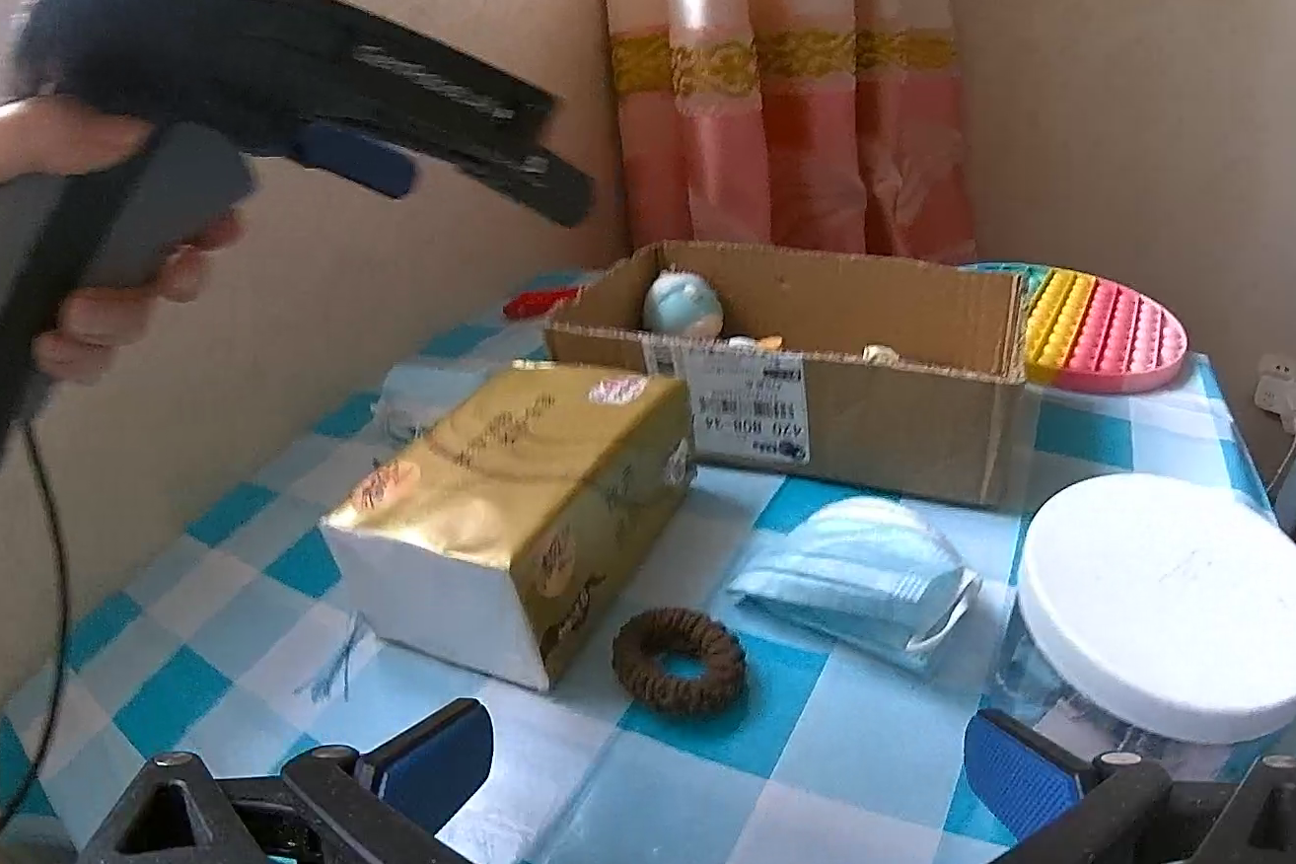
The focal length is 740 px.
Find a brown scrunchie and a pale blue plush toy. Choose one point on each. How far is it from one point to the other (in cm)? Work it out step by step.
Brown scrunchie: at (681, 661), depth ≈ 26.2 cm
Pale blue plush toy: at (684, 304), depth ≈ 40.9 cm
Difference across the image ≈ 18.1 cm
Depth difference = 40.9 − 26.2 = 14.7 cm
Straight-line distance = √(difference across the image² + depth difference²) = √(18.1² + 14.7²) = 23.3 cm
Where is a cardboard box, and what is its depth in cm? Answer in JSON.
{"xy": [915, 427], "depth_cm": 30.5}
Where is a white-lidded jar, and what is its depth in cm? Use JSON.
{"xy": [1172, 605], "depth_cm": 16.9}
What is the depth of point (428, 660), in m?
0.27
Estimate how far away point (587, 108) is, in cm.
62.8
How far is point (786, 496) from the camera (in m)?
0.34
